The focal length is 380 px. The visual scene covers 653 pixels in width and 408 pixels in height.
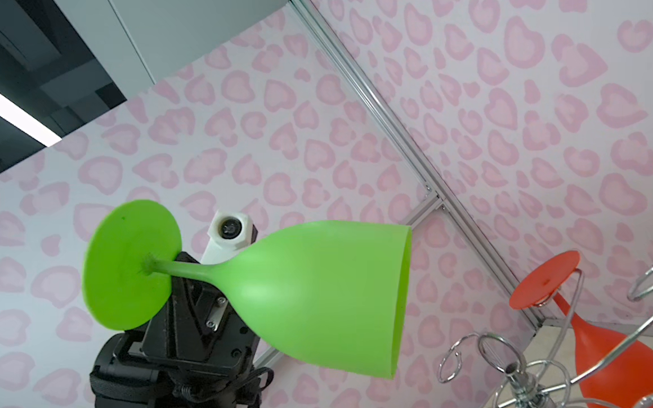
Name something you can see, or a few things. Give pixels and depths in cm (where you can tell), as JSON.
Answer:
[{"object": "green glass", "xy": [315, 292]}, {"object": "rack", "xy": [519, 385], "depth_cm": 21.7}, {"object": "red glass", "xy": [630, 385]}]

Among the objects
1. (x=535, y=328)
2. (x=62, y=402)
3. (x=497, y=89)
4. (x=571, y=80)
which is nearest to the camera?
(x=571, y=80)

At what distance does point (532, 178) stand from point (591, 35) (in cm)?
26.6

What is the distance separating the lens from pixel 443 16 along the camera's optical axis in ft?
2.051

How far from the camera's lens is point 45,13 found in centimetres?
268.4

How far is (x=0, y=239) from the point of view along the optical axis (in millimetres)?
788

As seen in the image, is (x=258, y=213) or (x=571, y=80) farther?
(x=258, y=213)

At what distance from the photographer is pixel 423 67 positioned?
737 millimetres

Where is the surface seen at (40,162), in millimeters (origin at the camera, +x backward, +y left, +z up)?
(-823, 503, 67)

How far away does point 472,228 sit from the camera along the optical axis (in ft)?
2.892

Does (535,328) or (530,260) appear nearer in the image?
(530,260)

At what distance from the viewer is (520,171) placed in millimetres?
659

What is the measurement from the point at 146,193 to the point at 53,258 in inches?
7.03

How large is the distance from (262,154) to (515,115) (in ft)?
1.761

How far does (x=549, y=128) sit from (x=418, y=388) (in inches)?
23.45

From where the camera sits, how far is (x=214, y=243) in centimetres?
38.8

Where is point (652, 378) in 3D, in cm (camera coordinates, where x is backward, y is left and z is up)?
(-25.8, -26.8, -13.6)

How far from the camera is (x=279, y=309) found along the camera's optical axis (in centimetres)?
19.3
